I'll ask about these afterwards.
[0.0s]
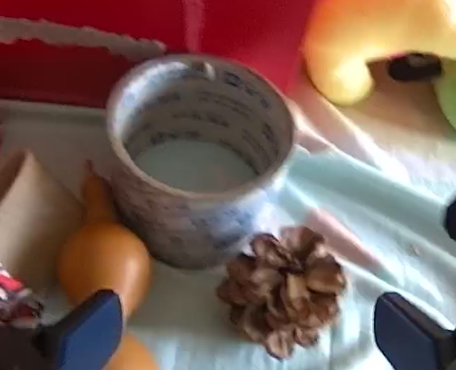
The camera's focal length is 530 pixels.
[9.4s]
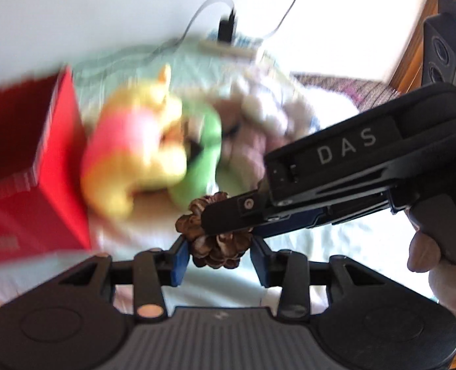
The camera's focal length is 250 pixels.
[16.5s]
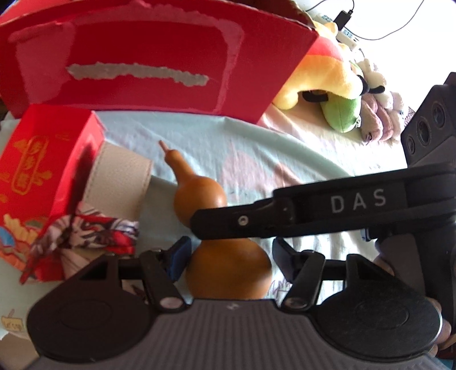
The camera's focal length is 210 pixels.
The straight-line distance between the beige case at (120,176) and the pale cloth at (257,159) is 12.6 cm.
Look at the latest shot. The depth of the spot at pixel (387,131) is 31.3 cm.
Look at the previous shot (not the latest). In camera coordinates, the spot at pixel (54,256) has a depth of 21.8 cm.
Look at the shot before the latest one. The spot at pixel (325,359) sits 4.1 cm from the camera.
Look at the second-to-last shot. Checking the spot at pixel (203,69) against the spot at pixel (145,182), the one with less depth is the spot at pixel (145,182).
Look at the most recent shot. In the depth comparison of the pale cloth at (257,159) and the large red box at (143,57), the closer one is the large red box.
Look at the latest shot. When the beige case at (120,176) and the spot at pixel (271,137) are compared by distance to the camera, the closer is the beige case at (120,176).
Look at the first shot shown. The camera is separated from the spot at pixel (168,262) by 23.0 cm.
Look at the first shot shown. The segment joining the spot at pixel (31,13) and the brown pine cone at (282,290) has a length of 17.1 cm.
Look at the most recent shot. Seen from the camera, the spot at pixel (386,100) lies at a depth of 29.5 cm.
